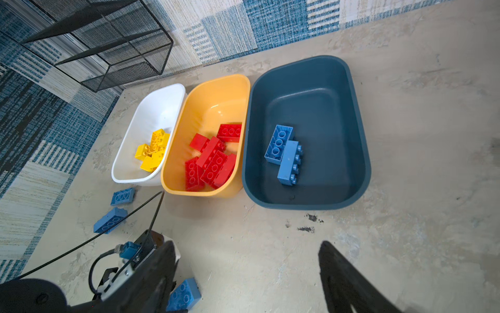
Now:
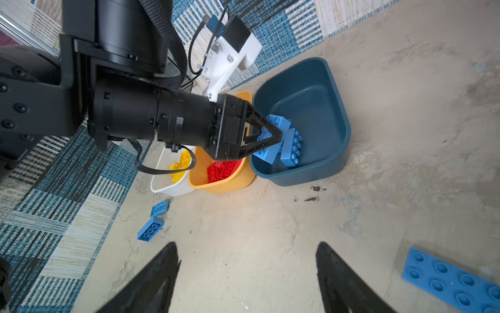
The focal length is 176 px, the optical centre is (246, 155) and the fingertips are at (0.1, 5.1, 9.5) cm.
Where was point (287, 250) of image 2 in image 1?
[272, 282]
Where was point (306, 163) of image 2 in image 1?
[304, 185]
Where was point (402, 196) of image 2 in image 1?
[404, 250]
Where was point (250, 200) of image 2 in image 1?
[235, 213]
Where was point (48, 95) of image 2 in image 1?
out of view
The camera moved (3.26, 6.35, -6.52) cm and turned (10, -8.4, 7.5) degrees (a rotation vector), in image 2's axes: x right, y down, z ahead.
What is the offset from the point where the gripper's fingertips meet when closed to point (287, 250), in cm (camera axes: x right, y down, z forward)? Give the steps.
Match in image 1: (272, 282)
Lens distortion: small
Corrected for the turn = (272, 282) rotated by (-10, 8.4, -7.5) degrees = (328, 336)
Disparity in y = 336 − 250 = 86 px
Pixels from centre = 336 − 155 = 181 px
Depth = (focal length × move down − pixels from centre × move ahead) ÷ disparity = (176 × 6.35 − 181 × (-6.52)) ÷ 86 = (1117.6 − (-1180.12)) ÷ 86 = 2297.72 ÷ 86 = 26.7 cm
Right of the camera ≈ 6.1 cm
Down from the camera ≈ 13.4 cm
Offset = (right, down, depth) − fingertips = (6.1, 13.4, 26.7) − (0.1, 5.1, 9.5) = (6.0, 8.3, 17.2) cm
Is that point where the fingertips would close? no
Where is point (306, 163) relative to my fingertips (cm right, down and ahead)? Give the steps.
Match in image 1: (304, 185)
Lens distortion: small
Corrected for the turn = (304, 185) rotated by (-10, 8.4, -7.5) degrees = (344, 210)
Disparity in y = 210 − 163 = 47 px
Pixels from centre = 210 − 155 = 55 px
Depth = (focal length × move down − pixels from centre × move ahead) ÷ disparity = (176 × 6.35 − 55 × (-6.52)) ÷ 47 = (1117.6 − (-358.6)) ÷ 47 = 1476.2 ÷ 47 = 31.4 cm
Right of the camera = (x − centre x) × depth ÷ focal length = (306 − 246) × 31.4 ÷ 176 = 10.7 cm
Down from the camera = (y − centre y) × depth ÷ focal length = (163 − 155) × 31.4 ÷ 176 = 1.4 cm
Offset = (right, down, depth) − fingertips = (10.7, 1.4, 31.4) − (0.1, 5.1, 9.5) = (10.6, -3.7, 21.9) cm
Is that point where the fingertips would close? no
